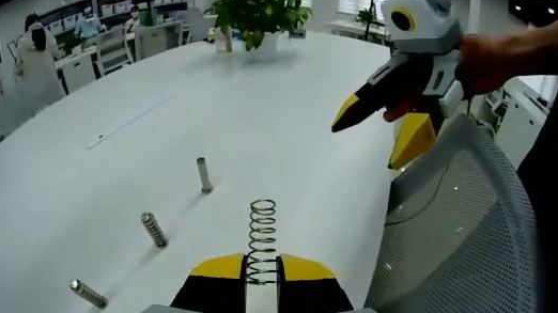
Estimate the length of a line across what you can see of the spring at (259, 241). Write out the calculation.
Actual span ≈ 3.2 cm
Opposite edges: (248, 241), (275, 241)
Span in pixels = 275 − 248 = 27 px
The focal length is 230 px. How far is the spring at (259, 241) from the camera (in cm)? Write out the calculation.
Depth = focal length × actual span ÷ span in pixels = 230 × 3.2 ÷ 27 = 27.3 cm
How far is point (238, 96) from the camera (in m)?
0.581
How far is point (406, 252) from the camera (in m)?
0.232
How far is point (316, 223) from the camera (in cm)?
27.7
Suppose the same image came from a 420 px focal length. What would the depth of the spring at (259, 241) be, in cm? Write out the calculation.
Depth = focal length × actual span ÷ span in pixels = 420 × 3.2 ÷ 27 = 49.8 cm
